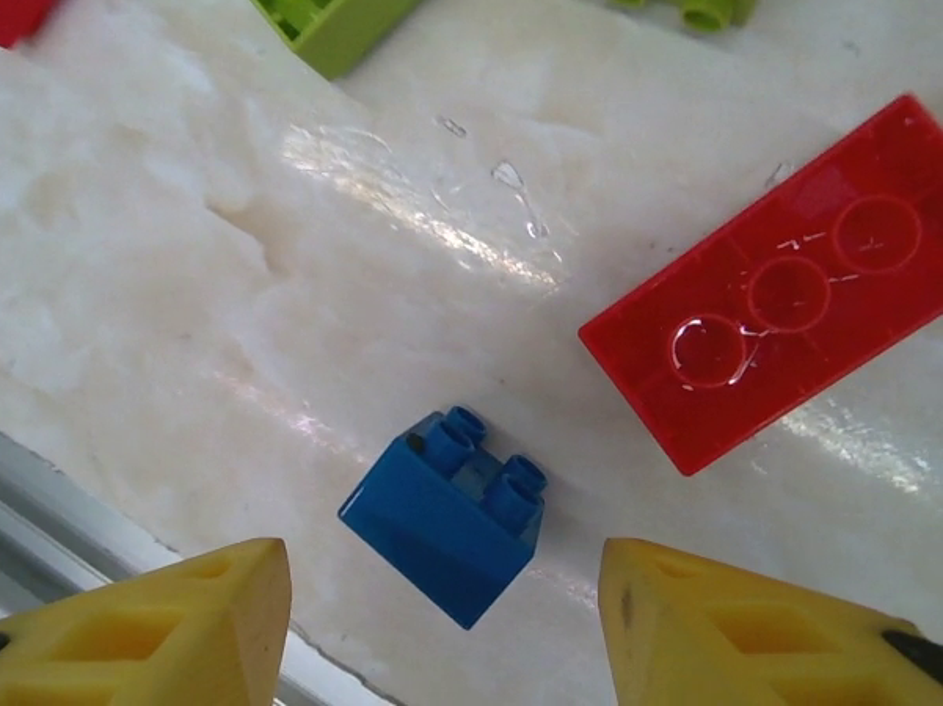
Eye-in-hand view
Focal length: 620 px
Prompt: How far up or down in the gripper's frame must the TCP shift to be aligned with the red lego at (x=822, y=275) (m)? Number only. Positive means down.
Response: -0.038

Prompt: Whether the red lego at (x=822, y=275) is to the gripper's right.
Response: yes

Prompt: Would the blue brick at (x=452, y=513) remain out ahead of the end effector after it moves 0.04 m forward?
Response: no

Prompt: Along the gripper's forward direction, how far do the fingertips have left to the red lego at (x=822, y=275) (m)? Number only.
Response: 0.025

